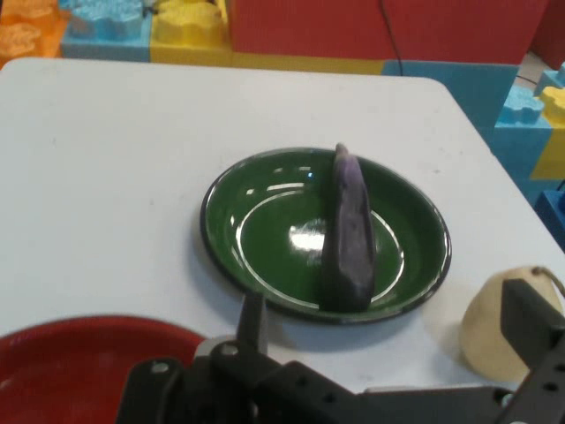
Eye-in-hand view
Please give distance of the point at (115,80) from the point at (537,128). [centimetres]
98 centimetres
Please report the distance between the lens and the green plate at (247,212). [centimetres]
51 centimetres
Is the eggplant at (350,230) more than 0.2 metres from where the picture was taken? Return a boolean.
true
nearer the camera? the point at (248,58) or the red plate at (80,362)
the red plate at (80,362)
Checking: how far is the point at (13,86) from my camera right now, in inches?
25 inches
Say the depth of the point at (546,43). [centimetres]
256 centimetres
